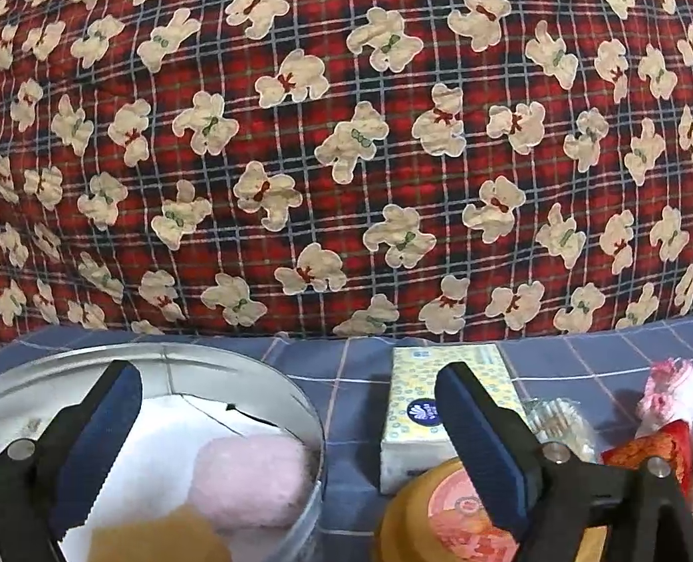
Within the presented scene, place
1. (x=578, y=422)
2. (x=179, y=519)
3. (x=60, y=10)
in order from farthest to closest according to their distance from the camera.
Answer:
(x=60, y=10)
(x=578, y=422)
(x=179, y=519)

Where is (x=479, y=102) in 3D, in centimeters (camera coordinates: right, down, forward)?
(14.6, -18.3, 38.6)

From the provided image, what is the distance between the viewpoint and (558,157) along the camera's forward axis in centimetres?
40.3

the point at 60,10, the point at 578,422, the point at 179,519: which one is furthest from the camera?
the point at 60,10

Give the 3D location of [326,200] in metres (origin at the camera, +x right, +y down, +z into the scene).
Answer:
(-0.020, -0.084, 0.421)

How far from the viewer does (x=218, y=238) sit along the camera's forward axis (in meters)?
0.435

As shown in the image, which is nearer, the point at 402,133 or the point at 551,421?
the point at 551,421

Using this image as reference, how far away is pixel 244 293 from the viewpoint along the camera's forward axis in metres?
0.459

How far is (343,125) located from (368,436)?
29.2 cm

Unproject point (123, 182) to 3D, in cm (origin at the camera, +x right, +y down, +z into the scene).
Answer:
(-25.9, -11.5, 41.8)

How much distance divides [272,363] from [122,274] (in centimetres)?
22.8

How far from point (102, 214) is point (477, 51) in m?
0.472

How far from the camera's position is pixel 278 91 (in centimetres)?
38.2

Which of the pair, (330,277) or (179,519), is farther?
(330,277)

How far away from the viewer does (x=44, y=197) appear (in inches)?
16.62

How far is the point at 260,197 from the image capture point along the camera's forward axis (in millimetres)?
417

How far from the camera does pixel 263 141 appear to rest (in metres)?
0.397

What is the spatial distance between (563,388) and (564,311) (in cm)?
14.9

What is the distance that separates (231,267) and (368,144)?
0.203 meters

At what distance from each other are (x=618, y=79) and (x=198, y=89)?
499mm

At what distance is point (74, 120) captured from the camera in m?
0.396

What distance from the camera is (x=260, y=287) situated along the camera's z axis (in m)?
0.455
